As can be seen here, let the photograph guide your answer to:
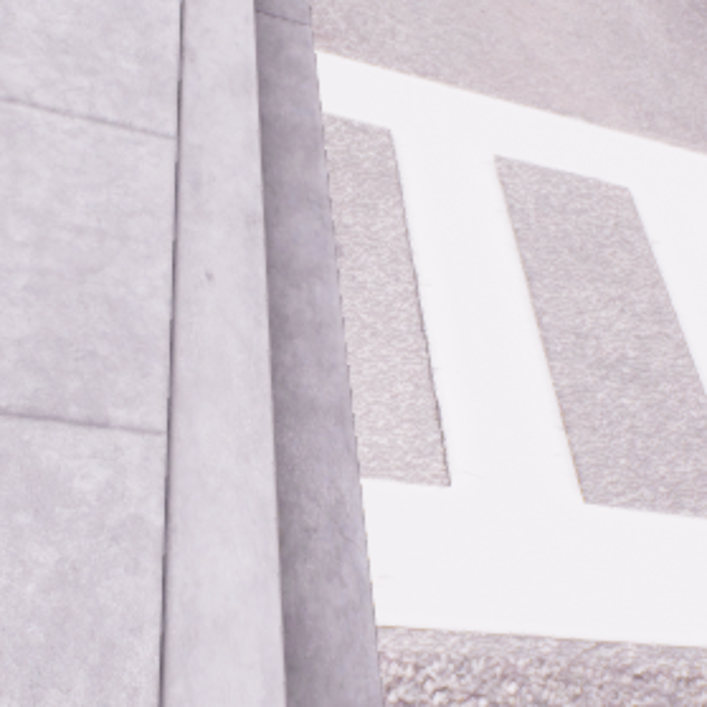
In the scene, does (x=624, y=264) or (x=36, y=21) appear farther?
(x=624, y=264)

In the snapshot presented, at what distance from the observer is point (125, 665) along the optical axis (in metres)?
1.99

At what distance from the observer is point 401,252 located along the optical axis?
3.62 meters

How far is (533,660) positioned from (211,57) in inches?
102

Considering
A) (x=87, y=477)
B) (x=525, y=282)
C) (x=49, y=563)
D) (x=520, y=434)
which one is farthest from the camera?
(x=525, y=282)

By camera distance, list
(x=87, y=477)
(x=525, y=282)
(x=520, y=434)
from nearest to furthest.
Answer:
(x=87, y=477) < (x=520, y=434) < (x=525, y=282)

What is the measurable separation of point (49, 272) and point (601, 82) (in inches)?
151

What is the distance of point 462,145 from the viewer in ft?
13.8

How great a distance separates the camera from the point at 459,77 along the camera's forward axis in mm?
4539

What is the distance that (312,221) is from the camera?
338 centimetres

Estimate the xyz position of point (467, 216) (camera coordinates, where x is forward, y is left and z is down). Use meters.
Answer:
(3.94, -0.51, -0.65)

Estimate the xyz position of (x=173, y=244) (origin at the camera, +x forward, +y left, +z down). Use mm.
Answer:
(2752, 635, -380)

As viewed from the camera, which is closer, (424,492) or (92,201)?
(92,201)

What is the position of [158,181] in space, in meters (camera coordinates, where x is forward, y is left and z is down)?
(2.88, 0.72, -0.63)

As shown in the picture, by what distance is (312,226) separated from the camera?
3368 mm

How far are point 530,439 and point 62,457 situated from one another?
191cm

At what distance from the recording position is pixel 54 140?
2768mm

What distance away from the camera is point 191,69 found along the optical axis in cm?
323

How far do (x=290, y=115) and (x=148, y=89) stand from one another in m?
0.77

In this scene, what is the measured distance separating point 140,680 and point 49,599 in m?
0.31

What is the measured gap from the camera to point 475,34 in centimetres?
485

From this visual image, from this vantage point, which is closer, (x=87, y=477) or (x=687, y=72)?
(x=87, y=477)

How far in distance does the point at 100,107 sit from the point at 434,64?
218 cm
